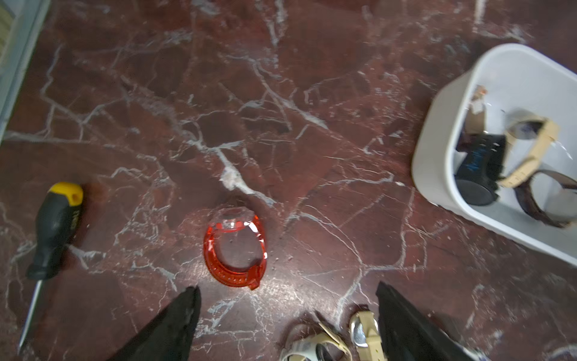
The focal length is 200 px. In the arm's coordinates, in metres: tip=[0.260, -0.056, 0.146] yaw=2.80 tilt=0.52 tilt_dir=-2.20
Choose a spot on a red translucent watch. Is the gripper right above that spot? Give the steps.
Red translucent watch: pixel (209, 247)
Where the gripper would land: (269, 230)
Gap right in the image ≈ -0.062 m
Gap up in the image ≈ -0.011 m
Image right, in the arm's axes = (cos(yaw), sin(yaw)) = (cos(2.80), sin(2.80)) = (-0.942, 0.335)
Image up, in the arm's axes = (-sin(yaw), cos(yaw)) = (-0.335, -0.942)
Move = gap right · image right + gap up · image up = -0.062 · (-0.942, 0.335) + (-0.011) · (-0.335, -0.942) = (0.062, -0.010) m
Target = tip + move = (0.260, -0.056) + (0.062, -0.010) = (0.322, -0.066) m
Distance to move = √(0.062² + (-0.010)²) = 0.063 m
Lined up (within 0.02 m)? 0.063 ≥ 0.02, so no
